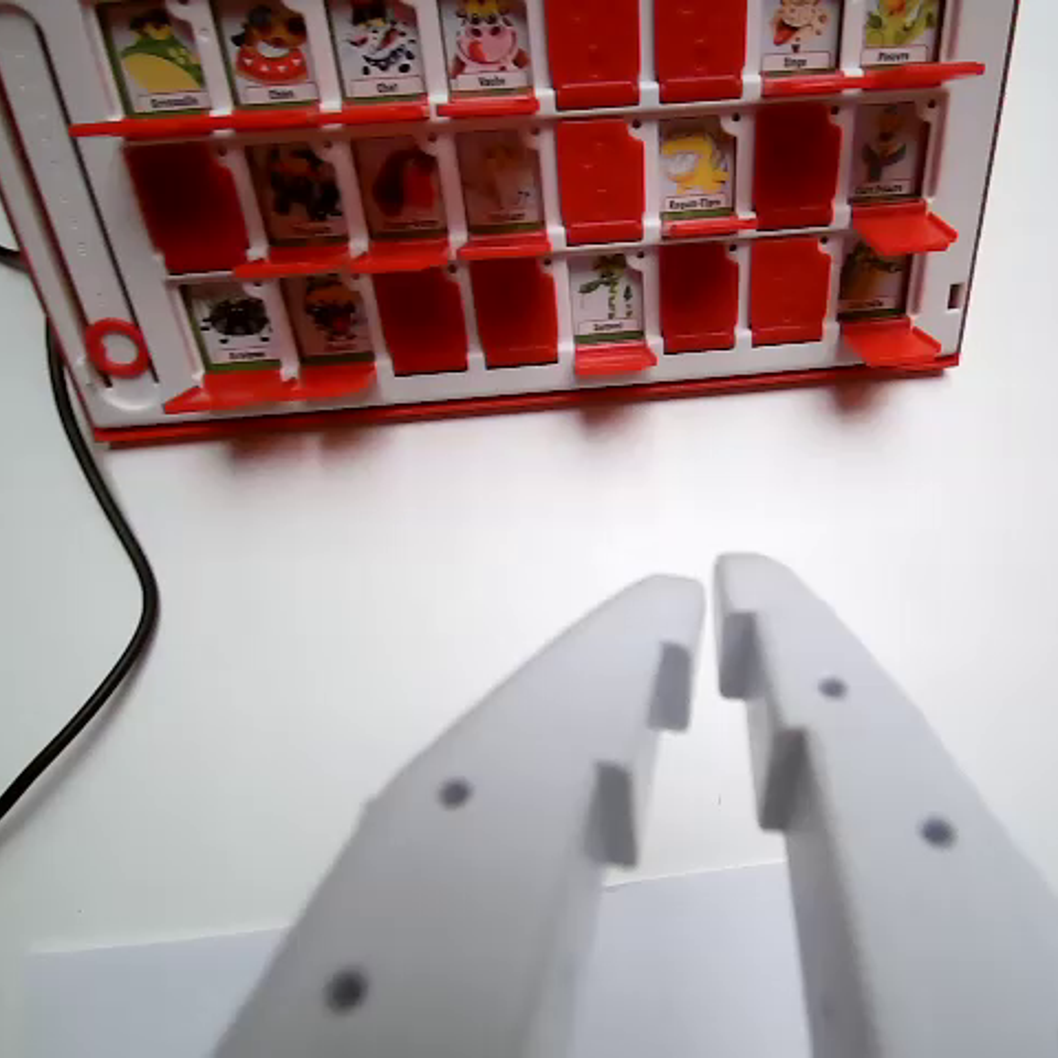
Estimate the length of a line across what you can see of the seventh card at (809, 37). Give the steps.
Physical size ≈ 2.3 cm
Endpoints: (763, 37), (838, 37)
Apparent size = 838 − 763 = 75 px
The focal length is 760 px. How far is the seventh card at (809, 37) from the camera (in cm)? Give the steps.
Distance = focal length × physical size / apparent size = 760 × 2.3 / 75 = 23.3 cm
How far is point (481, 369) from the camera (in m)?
0.267
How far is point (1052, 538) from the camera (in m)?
0.262
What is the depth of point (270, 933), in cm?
21.4
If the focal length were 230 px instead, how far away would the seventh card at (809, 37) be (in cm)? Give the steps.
Distance = focal length × physical size / apparent size = 230 × 2.3 / 75 = 7.1 cm
